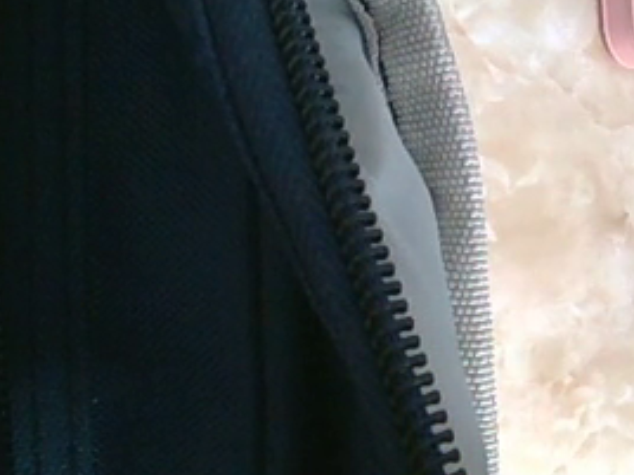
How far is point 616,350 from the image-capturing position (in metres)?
0.450

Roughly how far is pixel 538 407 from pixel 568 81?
158 mm

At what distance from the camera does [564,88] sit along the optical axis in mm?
441

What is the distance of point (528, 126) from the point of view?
1.408 ft

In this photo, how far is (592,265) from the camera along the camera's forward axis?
1.458ft

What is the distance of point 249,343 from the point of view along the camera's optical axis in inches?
4.41

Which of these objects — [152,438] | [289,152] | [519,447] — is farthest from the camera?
[519,447]

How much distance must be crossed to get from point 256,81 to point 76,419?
0.058 meters

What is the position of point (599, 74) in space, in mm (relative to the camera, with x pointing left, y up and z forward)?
(-142, 82, 452)

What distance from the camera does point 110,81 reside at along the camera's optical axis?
0.387ft

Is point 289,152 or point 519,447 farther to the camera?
point 519,447

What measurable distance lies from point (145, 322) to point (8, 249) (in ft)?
0.064

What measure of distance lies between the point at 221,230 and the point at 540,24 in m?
0.357

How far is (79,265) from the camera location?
0.392ft

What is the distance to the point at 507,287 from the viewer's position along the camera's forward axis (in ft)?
1.377

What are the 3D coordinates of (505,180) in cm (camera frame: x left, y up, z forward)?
(-8.7, 2.6, 42.2)

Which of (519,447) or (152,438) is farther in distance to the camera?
(519,447)

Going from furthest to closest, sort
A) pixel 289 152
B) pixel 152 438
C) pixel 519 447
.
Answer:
pixel 519 447
pixel 152 438
pixel 289 152

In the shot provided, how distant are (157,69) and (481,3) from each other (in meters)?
0.330

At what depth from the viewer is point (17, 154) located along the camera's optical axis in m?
0.121

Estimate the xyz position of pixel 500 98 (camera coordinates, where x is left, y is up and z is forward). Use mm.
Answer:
(-84, 64, 422)
